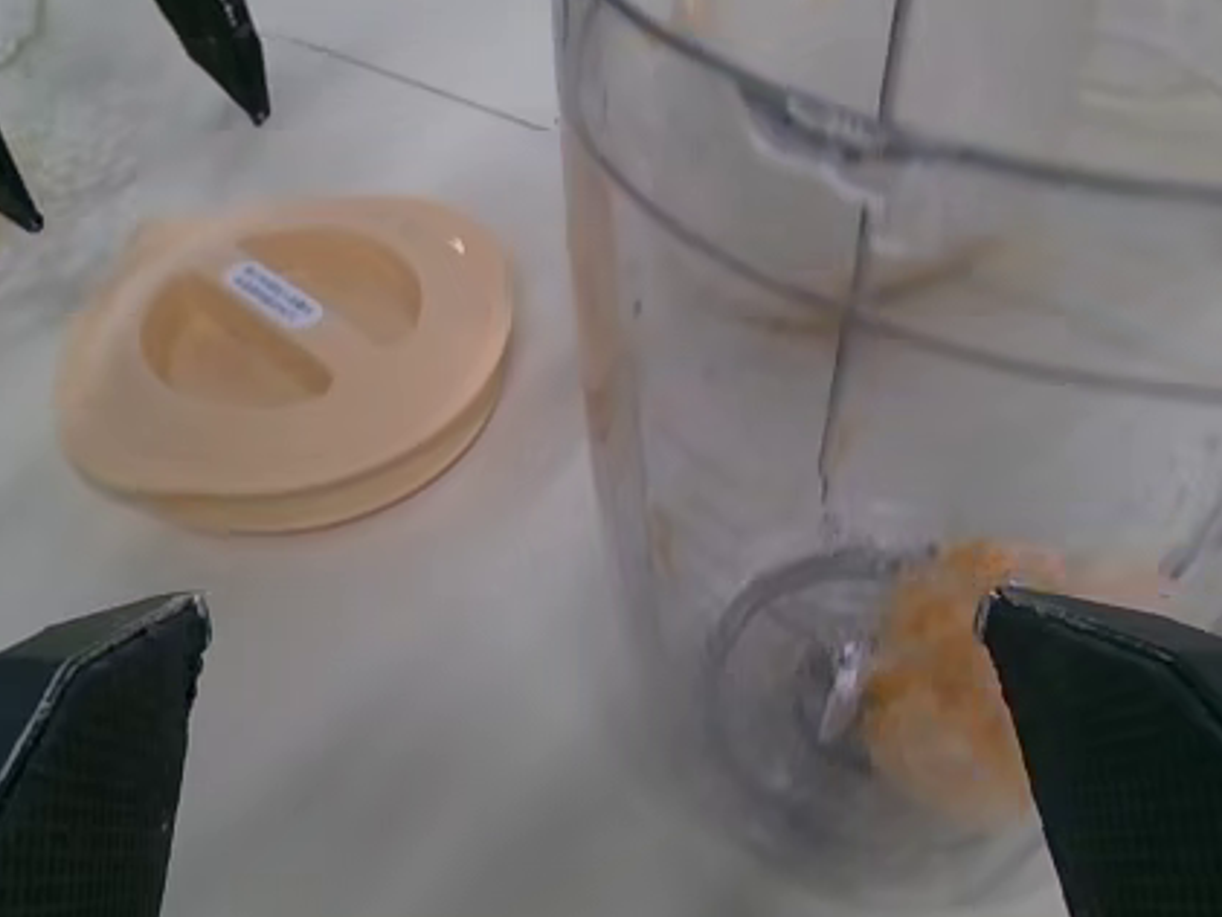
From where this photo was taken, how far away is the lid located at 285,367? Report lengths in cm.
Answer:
about 32.7 centimeters
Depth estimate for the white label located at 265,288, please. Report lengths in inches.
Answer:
about 13.2 inches
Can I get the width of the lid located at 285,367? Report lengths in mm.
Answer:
about 127 millimeters
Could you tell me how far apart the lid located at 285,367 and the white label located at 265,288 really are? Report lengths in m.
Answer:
about 0.026 meters
